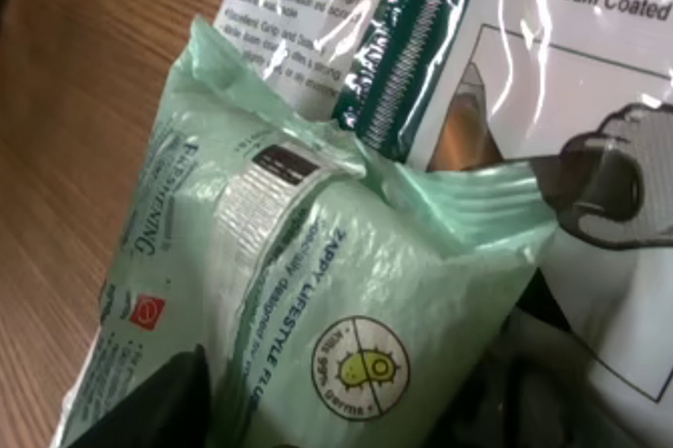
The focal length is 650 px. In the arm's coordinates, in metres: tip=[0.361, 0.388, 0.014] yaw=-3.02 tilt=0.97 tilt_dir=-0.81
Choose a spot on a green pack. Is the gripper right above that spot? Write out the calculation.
Green pack: pixel (316, 260)
Going straight down, the gripper lands at: (355, 384)
Gap right in the image ≈ 0.006 m (measured in the arm's xy plane; from this camera angle, the point appears left of the landing spot)
Gap up in the image ≈ 0.016 m
Image right, in the arm's axes = (cos(yaw), sin(yaw)) = (cos(-3.02), sin(-3.02)) = (-0.993, -0.121)
Image up, in the arm's axes = (-sin(yaw), cos(yaw)) = (0.121, -0.993)
Move = gap right * image right + gap up * image up = 0.006 * (-0.993, -0.121) + 0.016 * (0.121, -0.993) = (-0.004, -0.017) m
Goal = tip + move = (0.361, 0.388) + (-0.004, -0.017) = (0.357, 0.371) m
Distance to move = sqrt((-0.004)^2 + (-0.017)^2) = 0.017 m
Lined up (within 0.02 m)? 0.017 < 0.02, so yes
